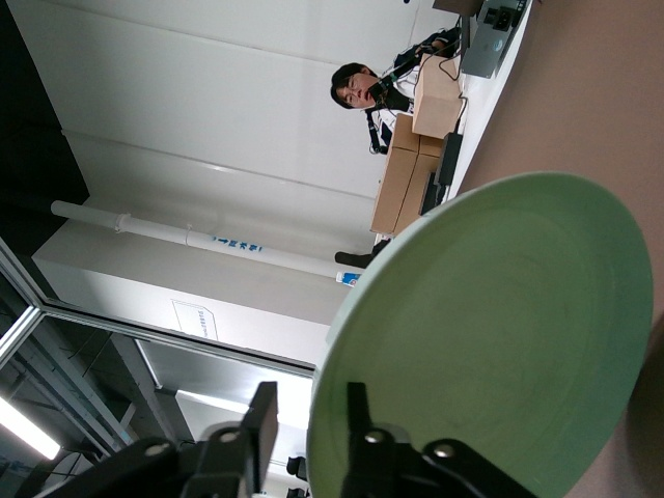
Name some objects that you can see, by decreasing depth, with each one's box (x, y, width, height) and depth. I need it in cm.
- white pipe: [51, 200, 310, 78], 338.2 cm
- cardboard box: [370, 114, 72, 120], 103.8 cm
- cardboard box: [412, 56, 51, 83], 96.1 cm
- gray laptop: [461, 0, 65, 78], 62.8 cm

